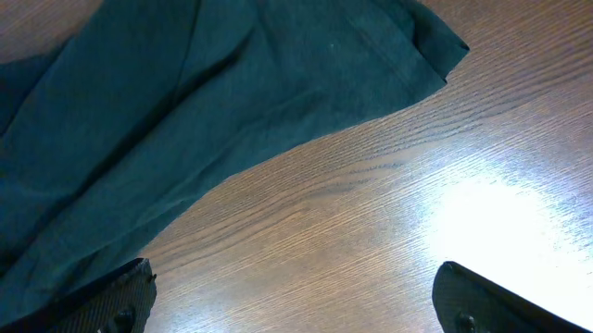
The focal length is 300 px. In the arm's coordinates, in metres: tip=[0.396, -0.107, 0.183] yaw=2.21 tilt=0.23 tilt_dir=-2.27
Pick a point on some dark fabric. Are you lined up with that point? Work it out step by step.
Dark fabric: pixel (192, 84)
Going straight down, the gripper lands at: (306, 161)
Error right in the image ≈ -0.103 m
Error up in the image ≈ 0.070 m
Image right, in the arm's axes = (cos(yaw), sin(yaw)) = (cos(2.21), sin(2.21)) = (-0.597, 0.803)
Image up, in the arm's axes = (-sin(yaw), cos(yaw)) = (-0.803, -0.597)
Move = error right × image right + error up × image up = -0.103 × (-0.597, 0.803) + 0.070 × (-0.803, -0.597) = (0.005, -0.124) m
Goal = tip + move = (0.396, -0.107) + (0.005, -0.124) = (0.401, -0.231) m
Length of the move = √(0.005² + (-0.124)²) = 0.124 m
Lined up (within 0.02 m)? 0.124 ≥ 0.02, so no
